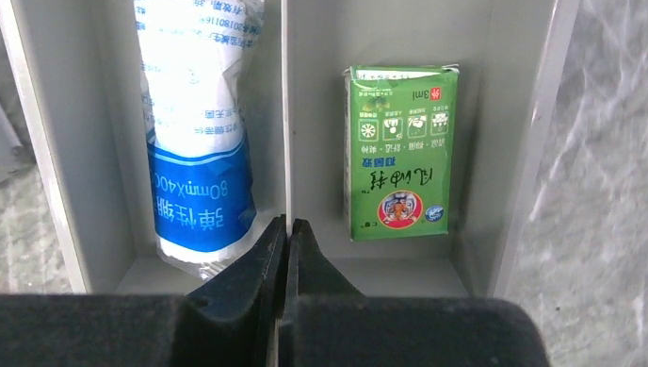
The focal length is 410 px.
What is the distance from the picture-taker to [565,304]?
275 millimetres

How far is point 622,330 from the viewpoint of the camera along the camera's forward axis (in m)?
0.275

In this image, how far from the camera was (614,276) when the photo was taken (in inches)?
10.62

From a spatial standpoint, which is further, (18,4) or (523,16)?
(523,16)

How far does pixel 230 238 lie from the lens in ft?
0.431

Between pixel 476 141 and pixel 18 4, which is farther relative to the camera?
pixel 476 141

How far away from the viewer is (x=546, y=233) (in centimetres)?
26.8

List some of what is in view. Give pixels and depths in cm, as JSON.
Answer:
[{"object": "blue-and-white bandage roll", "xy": [202, 122], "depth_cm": 11.0}, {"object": "green box", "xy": [398, 150], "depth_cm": 13.9}]

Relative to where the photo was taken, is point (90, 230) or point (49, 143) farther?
point (90, 230)

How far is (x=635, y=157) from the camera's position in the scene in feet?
0.839

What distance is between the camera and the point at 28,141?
0.945 ft

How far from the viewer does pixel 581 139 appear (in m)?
0.256

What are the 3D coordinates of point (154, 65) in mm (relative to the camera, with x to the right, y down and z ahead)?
(-44, -31, 104)

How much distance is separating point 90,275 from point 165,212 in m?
0.036

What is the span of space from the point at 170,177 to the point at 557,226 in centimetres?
24.6

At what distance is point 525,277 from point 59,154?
272 millimetres

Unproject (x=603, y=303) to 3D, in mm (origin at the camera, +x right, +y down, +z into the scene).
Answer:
(181, 78, 273)

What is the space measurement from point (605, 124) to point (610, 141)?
0.012 m
